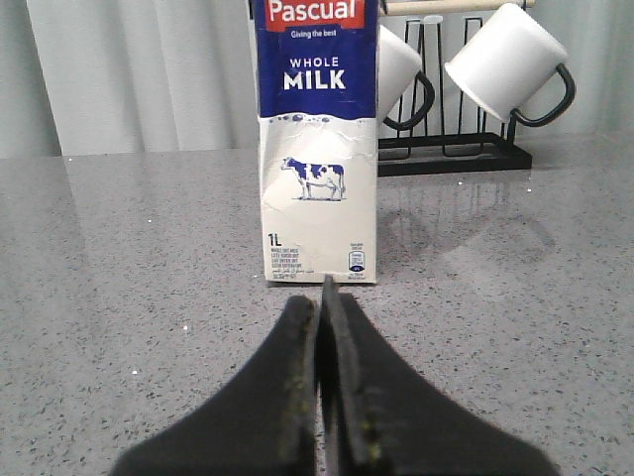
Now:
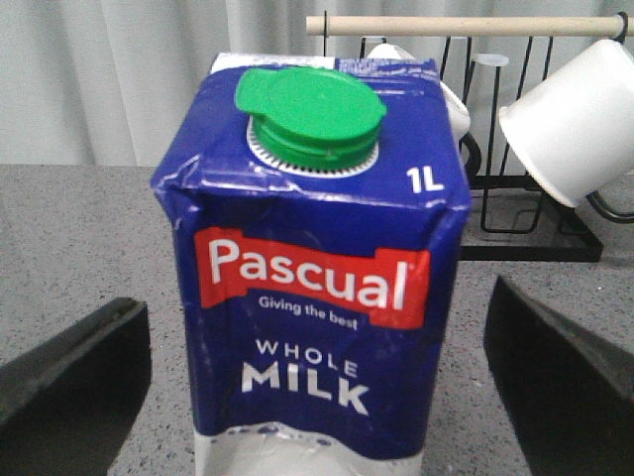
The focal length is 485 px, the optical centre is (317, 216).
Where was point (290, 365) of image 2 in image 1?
[307, 71]
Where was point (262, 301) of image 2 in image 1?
[292, 34]
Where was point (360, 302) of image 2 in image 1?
[336, 17]
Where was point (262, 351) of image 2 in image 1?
[293, 66]
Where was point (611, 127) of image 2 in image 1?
[513, 51]
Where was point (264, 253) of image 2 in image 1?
[293, 4]
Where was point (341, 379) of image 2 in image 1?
[331, 71]
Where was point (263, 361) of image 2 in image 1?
[293, 72]
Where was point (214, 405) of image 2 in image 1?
[271, 96]
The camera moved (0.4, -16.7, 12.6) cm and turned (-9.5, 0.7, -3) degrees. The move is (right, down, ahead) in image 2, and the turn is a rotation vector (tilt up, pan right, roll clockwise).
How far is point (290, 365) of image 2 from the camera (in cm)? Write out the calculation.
Same point in image 1: (307, 71)
Lens distortion: small
With the camera's turn undone = (307, 71) rotated by (9.5, -0.7, 3) degrees = (311, -23)
Parallax in y = -23 - 365 = -388 px
Pixels from centre = -23 - 216 = -239 px
Depth = (focal length * move down - pixels from centre * move ahead) / parallax = (485 * (-16.7) - (-239) * 12.6) / (-388) = (-8099.5 - (-3011.4)) / (-388) = -5088.1 / (-388) = 13.1 cm
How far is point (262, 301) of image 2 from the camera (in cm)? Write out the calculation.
Same point in image 1: (292, 34)
Lens distortion: small
With the camera's turn undone = (292, 34) rotated by (9.5, -0.7, 3) degrees = (296, -66)
Parallax in y = -66 - 301 = -367 px
Pixels from centre = -66 - 216 = -282 px
Depth = (focal length * move down - pixels from centre * move ahead) / parallax = (485 * (-16.7) - (-282) * 12.6) / (-367) = (-8099.5 - (-3553.2)) / (-367) = -4546.3 / (-367) = 12.4 cm
